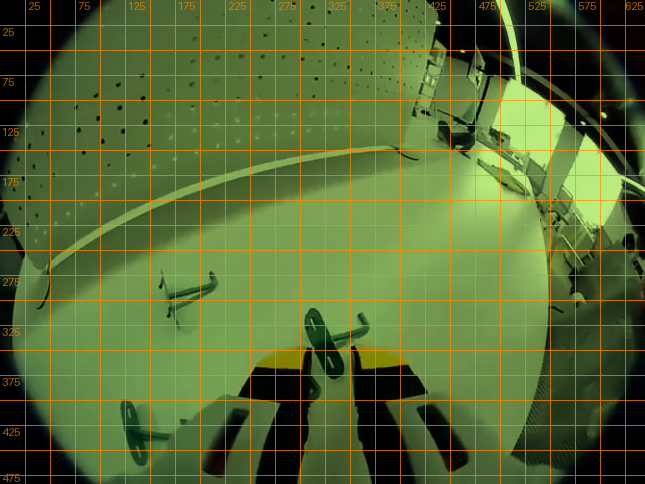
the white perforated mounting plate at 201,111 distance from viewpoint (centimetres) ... 16
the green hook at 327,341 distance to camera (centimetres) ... 12
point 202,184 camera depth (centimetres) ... 22
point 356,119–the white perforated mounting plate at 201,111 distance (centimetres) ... 24
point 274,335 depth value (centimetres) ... 13
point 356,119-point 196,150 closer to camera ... point 196,150
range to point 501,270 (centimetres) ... 21
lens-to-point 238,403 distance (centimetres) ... 5
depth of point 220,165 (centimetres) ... 22
